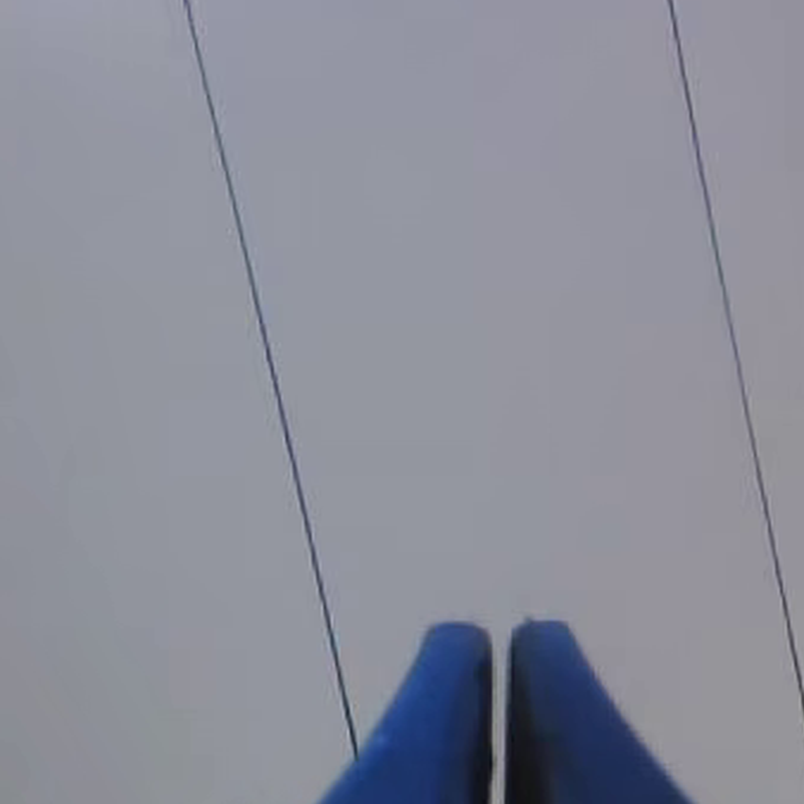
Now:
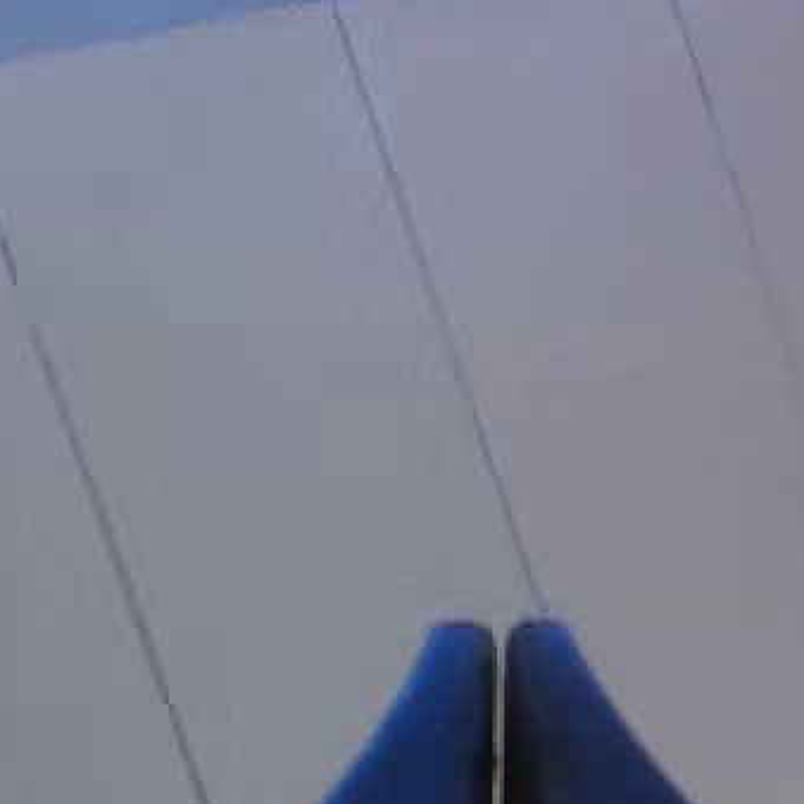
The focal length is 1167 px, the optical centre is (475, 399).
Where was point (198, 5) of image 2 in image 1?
out of view
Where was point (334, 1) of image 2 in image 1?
out of view
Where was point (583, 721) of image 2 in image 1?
on the gripper
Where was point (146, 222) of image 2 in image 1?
out of view
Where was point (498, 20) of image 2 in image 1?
out of view
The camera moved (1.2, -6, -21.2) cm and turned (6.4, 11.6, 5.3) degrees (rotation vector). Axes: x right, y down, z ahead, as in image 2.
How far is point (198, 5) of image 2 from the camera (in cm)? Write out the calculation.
Match in image 1: out of view, so can't triangulate
Depth ≈ 66.7 cm
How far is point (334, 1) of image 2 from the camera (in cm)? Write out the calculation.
Match in image 1: out of view, so can't triangulate
Depth ≈ 69.3 cm
